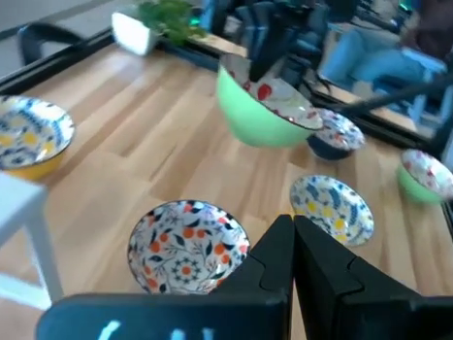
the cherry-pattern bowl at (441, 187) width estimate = 11.3 centimetres
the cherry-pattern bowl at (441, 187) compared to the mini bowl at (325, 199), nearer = the mini bowl
